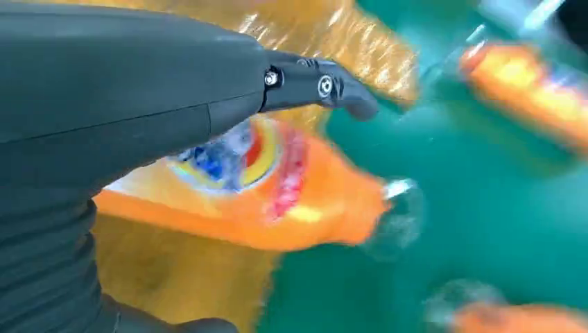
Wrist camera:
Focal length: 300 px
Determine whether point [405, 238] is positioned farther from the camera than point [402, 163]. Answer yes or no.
no
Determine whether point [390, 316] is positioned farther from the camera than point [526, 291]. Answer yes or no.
no
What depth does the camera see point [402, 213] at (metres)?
0.281 meters
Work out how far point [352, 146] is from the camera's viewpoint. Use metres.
0.301 meters
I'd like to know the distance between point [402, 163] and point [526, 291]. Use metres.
0.170 meters
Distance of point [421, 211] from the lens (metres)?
0.290 meters
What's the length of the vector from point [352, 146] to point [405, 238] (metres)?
0.101 meters
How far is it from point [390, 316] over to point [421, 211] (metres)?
0.106 meters
